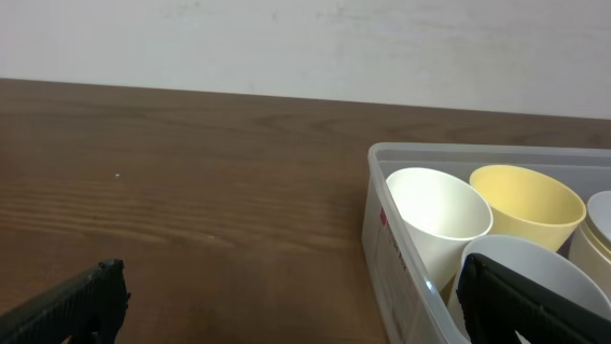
required lateral move for the yellow bowl located at column 538, row 208 - Right
forward TCP travel left to the container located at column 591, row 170 - 203 millimeters
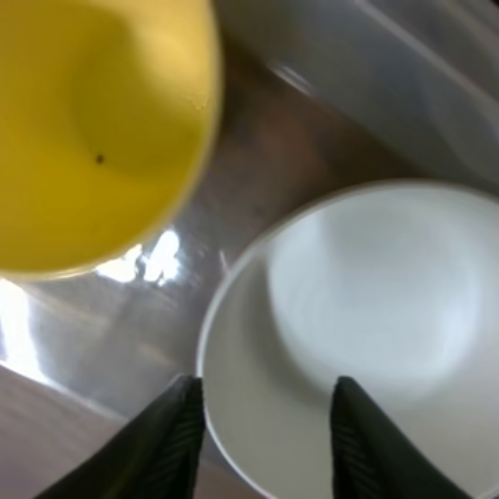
required lateral move for the white bowl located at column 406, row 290 - Right
forward TCP travel left to the yellow cup - 66 millimeters
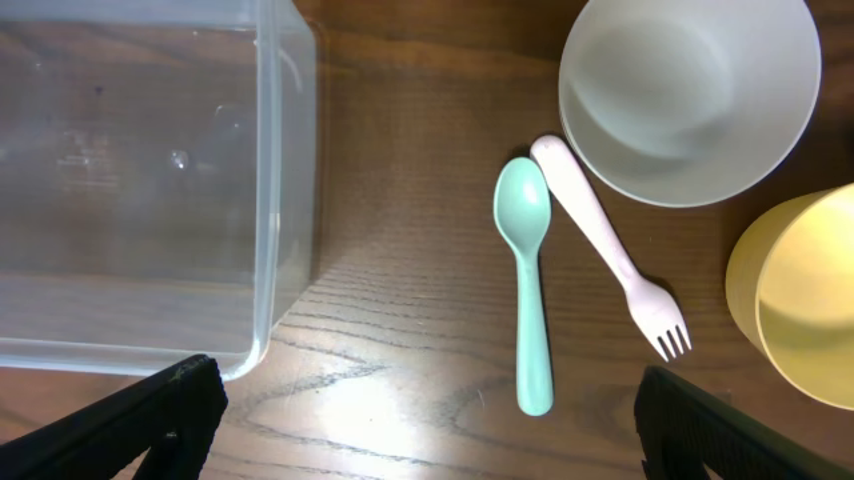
required lateral move for the teal spoon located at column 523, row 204 - Right
forward TCP travel left to the teal spoon - 170 millimeters
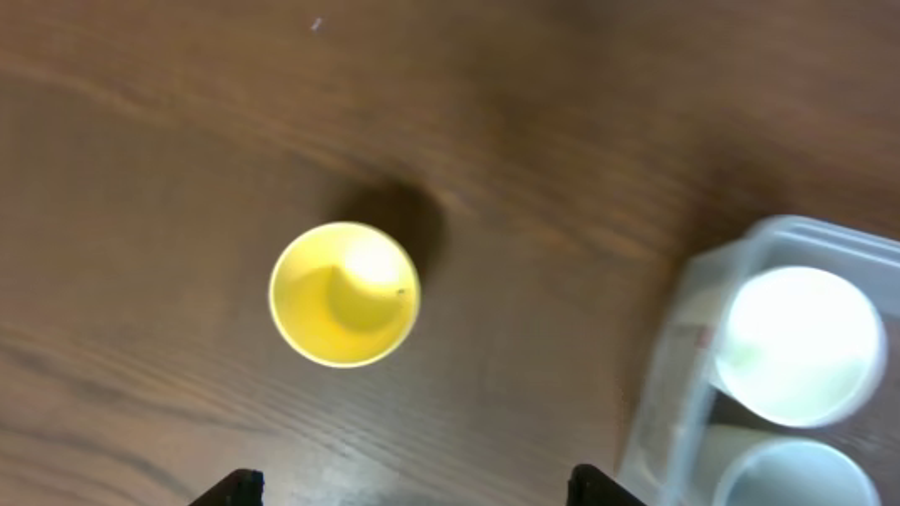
required lateral move for the yellow cup located at column 344, row 290 - Left
forward TCP travel left to the yellow cup located at column 344, row 290 - 262 millimeters
